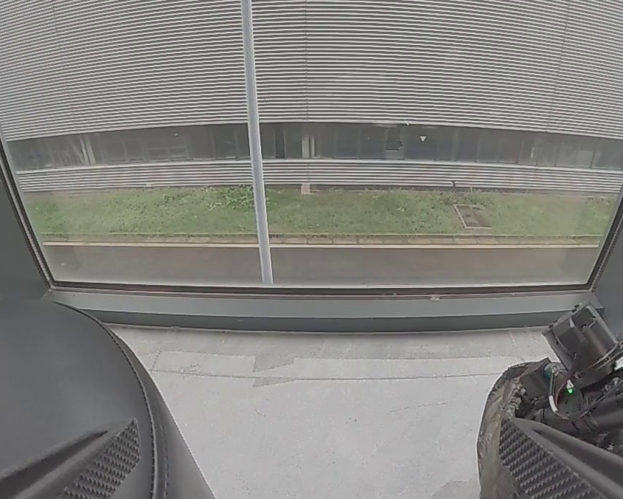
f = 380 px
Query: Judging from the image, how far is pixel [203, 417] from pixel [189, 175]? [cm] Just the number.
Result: 46.8
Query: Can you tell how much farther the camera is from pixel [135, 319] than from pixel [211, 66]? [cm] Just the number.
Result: 22.0
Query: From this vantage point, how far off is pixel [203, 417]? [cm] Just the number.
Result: 66.6
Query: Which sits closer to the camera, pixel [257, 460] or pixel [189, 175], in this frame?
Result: pixel [257, 460]
